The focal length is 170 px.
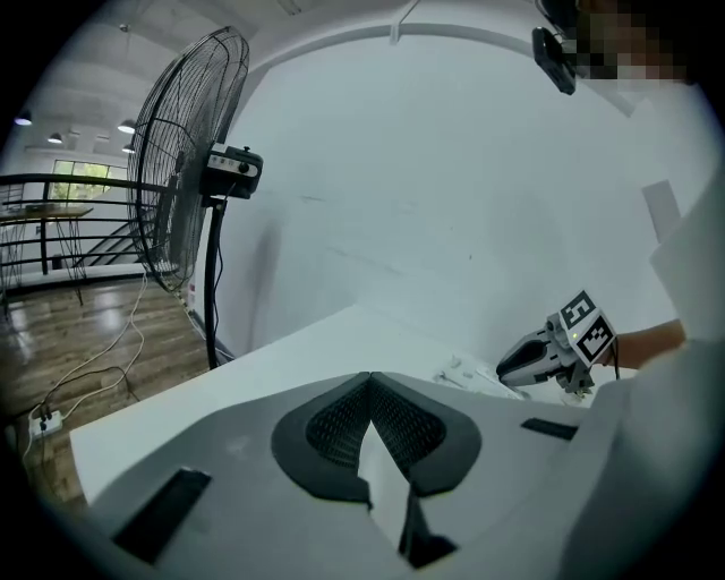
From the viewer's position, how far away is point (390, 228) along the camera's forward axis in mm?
473

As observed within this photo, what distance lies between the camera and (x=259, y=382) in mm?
162

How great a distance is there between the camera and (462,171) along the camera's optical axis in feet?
1.263

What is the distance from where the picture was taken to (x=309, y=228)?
56.1 cm

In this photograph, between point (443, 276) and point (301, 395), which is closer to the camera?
point (301, 395)

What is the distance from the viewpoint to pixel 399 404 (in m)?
0.071

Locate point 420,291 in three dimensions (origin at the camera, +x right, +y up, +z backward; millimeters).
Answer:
(153, -5, -463)

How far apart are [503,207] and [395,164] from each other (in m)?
0.331

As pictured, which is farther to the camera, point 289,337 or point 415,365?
point 415,365

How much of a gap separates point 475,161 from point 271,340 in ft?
3.246

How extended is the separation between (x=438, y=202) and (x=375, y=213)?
18.4cm

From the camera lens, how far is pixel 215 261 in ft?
1.487

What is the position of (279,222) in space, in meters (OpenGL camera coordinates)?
(-0.340, 0.266, -0.606)

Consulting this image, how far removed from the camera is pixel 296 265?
0.595m

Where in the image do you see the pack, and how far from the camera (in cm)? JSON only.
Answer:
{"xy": [470, 375], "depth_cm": 23.7}

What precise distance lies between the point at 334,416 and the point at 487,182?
0.580m

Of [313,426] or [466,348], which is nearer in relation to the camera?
[313,426]

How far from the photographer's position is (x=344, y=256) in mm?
528
